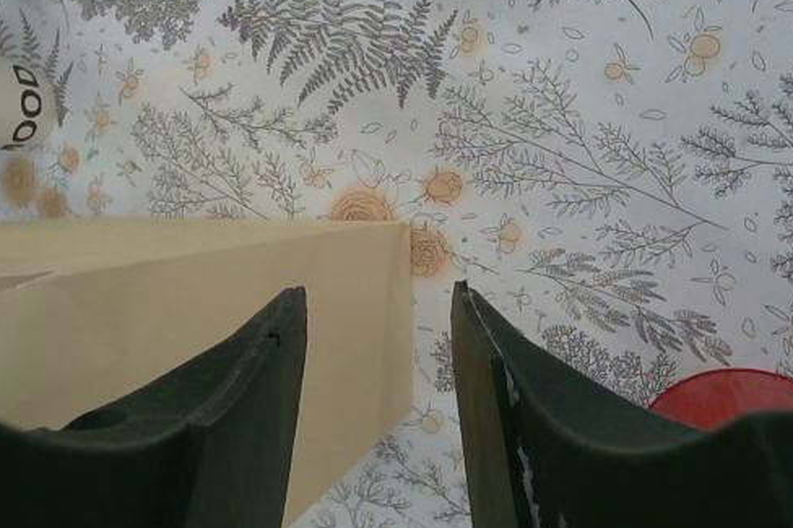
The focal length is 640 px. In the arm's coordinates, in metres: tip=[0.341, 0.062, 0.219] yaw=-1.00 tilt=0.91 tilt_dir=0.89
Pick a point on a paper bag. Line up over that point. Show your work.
Paper bag: at (31, 325)
Spot straight below the gripper: (528, 247)
Gap right in the image ≈ -0.060 m
Gap up in the image ≈ -0.003 m
Image right, in the arm's axes = (cos(yaw), sin(yaw)) = (cos(-1.00), sin(-1.00)) = (0.540, -0.841)
Image up, in the arm's axes = (-sin(yaw), cos(yaw)) = (0.841, 0.540)
Move = gap right * image right + gap up * image up = -0.060 * (0.540, -0.841) + (-0.003) * (0.841, 0.540) = (-0.035, 0.049) m
Goal = tip + move = (0.341, 0.062) + (-0.035, 0.049) = (0.306, 0.111) m
Distance to move = sqrt((-0.035)^2 + 0.049^2) = 0.060 m
Lined up already (within 0.02 m)? 0.060 >= 0.02, so no
